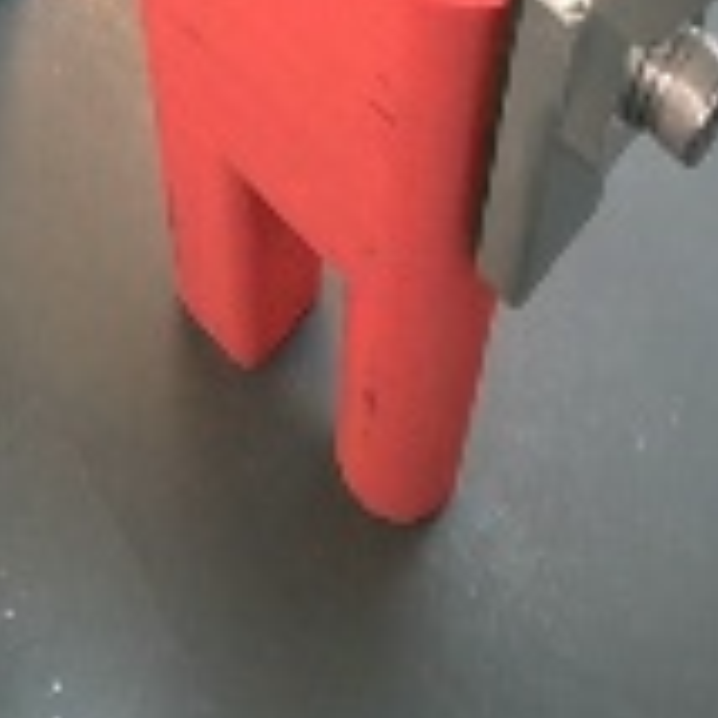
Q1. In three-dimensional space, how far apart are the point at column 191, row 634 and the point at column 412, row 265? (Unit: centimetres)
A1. around 7.2 centimeters

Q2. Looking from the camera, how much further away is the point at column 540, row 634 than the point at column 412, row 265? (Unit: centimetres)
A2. around 4.5 centimeters

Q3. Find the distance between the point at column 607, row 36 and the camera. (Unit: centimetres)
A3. around 10.8 centimeters

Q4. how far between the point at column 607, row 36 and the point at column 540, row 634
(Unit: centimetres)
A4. around 10.2 centimeters

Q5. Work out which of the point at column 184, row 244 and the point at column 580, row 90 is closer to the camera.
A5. the point at column 580, row 90

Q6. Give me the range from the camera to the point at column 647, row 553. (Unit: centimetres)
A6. around 19.7 centimeters

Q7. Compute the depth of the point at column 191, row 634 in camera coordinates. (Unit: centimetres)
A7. around 18.6 centimeters

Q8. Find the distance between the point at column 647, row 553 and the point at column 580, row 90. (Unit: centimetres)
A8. around 10.1 centimeters

